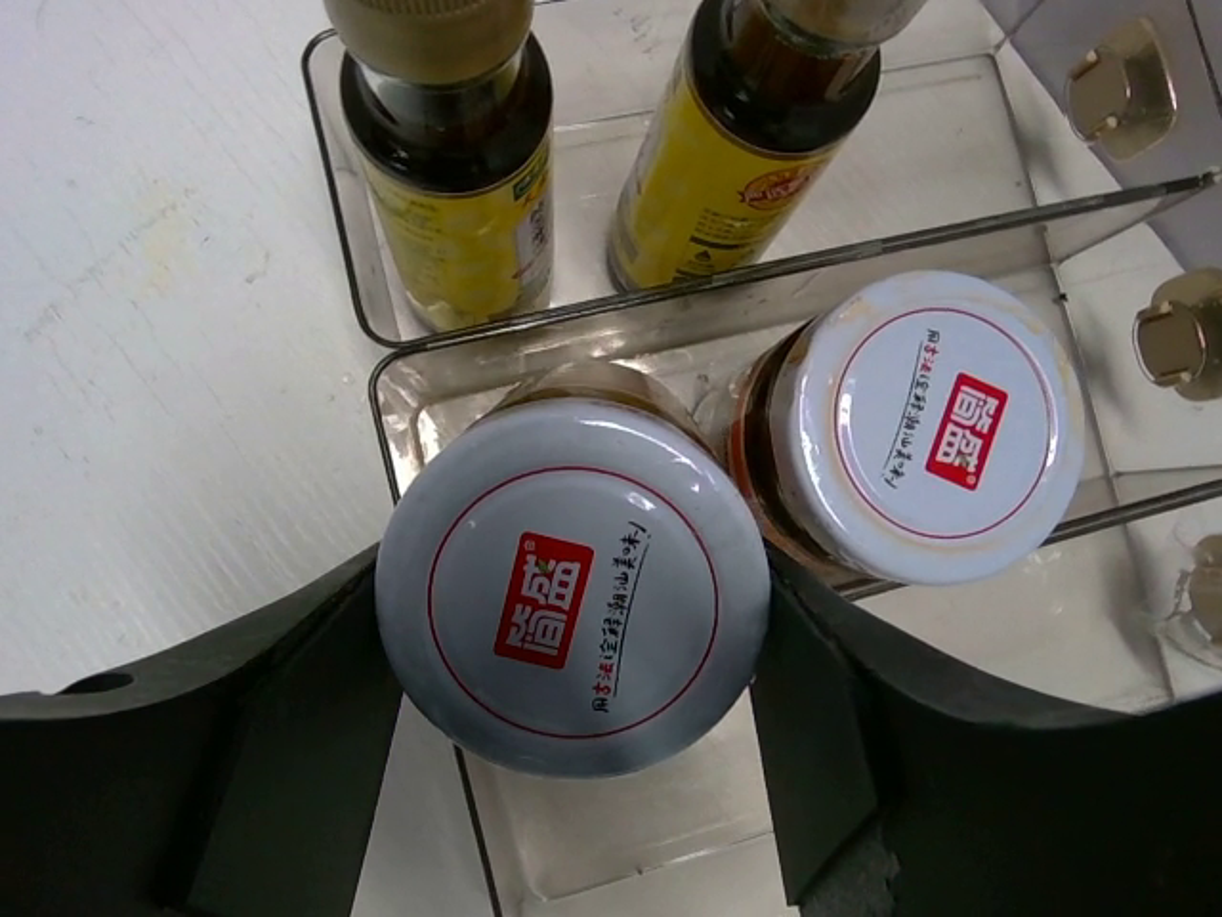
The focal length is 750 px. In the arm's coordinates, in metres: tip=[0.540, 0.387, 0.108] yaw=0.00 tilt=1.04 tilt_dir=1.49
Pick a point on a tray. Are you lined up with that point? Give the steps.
Tray: at (936, 151)
Spot straight below the gripper: (579, 553)
Offset right in the image ≈ 0.128 m
Offset up in the image ≈ 0.140 m
Image right, in the arm's axes = (cos(yaw), sin(yaw)) = (cos(0.00), sin(0.00)) = (1.000, 0.000)
Image up, in the arm's axes = (-sin(yaw), cos(yaw)) = (0.000, 1.000)
Move = offset right * image right + offset up * image up = 0.128 * (1.000, 0.000) + 0.140 * (0.000, 1.000) = (0.128, 0.140) m
Goal = tip + move = (0.540, 0.387) + (0.128, 0.140) = (0.668, 0.527) m
Length of the move = sqrt(0.128^2 + 0.140^2) = 0.190 m
Lined up (within 0.02 m)? 0.190 >= 0.02, so no
